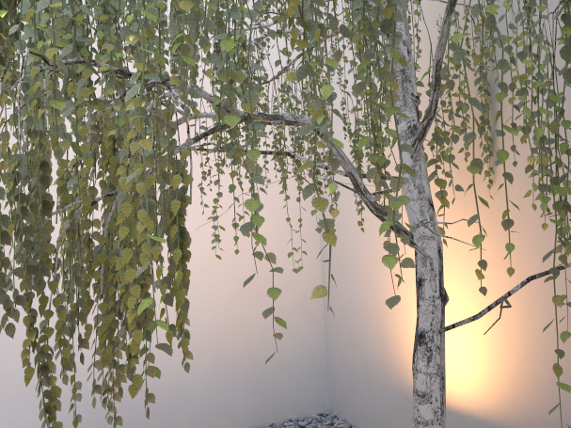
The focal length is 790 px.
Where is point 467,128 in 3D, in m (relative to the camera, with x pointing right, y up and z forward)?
(0.64, 0.31, 2.81)

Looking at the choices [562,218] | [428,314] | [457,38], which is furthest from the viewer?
[428,314]

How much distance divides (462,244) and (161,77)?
5.58 ft

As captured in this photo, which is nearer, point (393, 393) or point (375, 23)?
point (375, 23)

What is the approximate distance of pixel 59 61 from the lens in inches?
59.7

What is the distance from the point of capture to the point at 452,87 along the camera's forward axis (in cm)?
142

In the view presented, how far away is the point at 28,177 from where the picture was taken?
57.3 inches

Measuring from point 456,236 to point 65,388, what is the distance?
86.5 inches

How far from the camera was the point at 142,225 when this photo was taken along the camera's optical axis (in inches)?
55.4

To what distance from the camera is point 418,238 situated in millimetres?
2214

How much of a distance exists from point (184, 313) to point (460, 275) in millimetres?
1853

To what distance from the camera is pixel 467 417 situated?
3.08 metres

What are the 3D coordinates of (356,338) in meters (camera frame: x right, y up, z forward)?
(0.38, -0.65, 4.18)

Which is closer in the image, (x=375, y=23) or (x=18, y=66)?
(x=375, y=23)

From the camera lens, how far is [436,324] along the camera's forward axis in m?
2.20

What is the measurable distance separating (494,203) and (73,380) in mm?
1636

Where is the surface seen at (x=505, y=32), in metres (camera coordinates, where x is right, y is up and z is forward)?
(0.75, 0.64, 2.70)

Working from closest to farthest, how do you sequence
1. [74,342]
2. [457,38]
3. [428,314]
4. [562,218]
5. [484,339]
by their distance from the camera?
1. [457,38]
2. [562,218]
3. [428,314]
4. [484,339]
5. [74,342]

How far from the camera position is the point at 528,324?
2638 millimetres

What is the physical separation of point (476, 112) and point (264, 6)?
3.05 ft

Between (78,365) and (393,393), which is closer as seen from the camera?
(393,393)

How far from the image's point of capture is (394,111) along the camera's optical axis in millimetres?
1543

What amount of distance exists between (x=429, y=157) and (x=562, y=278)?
39.7 inches
